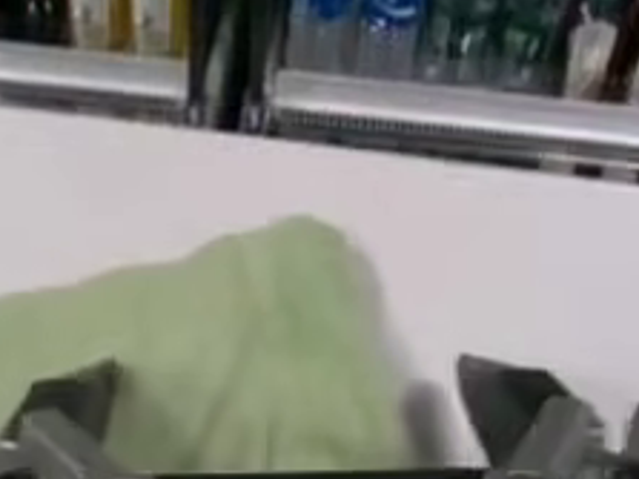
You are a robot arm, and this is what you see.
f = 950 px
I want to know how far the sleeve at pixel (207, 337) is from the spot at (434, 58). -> Somewhere around 86.3 centimeters.
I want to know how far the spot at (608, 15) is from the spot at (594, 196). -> Somewhere around 77.7 centimeters.
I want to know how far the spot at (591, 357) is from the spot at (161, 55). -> Somewhere around 88.6 centimeters.
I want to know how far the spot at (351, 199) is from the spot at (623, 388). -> Somewhere around 9.6 centimeters.
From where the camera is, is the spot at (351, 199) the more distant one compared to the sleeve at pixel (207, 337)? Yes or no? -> yes
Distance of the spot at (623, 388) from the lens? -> The camera is 25.1 centimeters from the spot at (623, 388).
